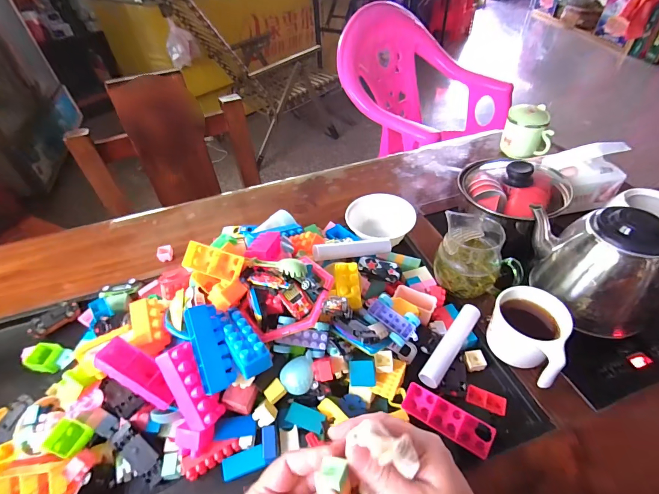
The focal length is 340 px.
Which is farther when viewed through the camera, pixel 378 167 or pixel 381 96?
pixel 381 96

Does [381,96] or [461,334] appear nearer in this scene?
[461,334]

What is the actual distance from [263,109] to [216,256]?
7.551 feet

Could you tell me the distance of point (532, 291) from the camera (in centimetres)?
40.8

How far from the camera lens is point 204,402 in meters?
0.35

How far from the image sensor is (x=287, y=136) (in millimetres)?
2683

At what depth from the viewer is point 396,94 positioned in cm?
145.7

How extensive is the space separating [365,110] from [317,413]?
1073 mm

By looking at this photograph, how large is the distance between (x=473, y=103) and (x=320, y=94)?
3.794 feet

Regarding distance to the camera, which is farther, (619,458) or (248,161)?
(248,161)

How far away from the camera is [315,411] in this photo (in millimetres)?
379

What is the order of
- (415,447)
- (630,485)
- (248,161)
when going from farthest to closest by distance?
(248,161)
(630,485)
(415,447)

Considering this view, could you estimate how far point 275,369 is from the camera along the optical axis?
38.3 centimetres

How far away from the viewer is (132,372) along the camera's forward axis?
35.4 centimetres

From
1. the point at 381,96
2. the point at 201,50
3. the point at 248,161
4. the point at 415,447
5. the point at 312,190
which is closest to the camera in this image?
the point at 415,447

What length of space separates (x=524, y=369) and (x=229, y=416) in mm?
349

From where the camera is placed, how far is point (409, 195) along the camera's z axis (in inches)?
26.05

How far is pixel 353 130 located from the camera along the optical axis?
2.55m

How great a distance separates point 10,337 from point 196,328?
345 millimetres

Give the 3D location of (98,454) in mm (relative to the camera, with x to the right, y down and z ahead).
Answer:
(-245, 220, 358)

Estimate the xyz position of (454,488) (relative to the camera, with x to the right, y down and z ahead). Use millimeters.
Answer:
(90, 175, 245)

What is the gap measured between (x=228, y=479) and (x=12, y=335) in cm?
38.6

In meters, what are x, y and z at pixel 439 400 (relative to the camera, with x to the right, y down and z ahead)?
(0.120, 0.168, 0.371)
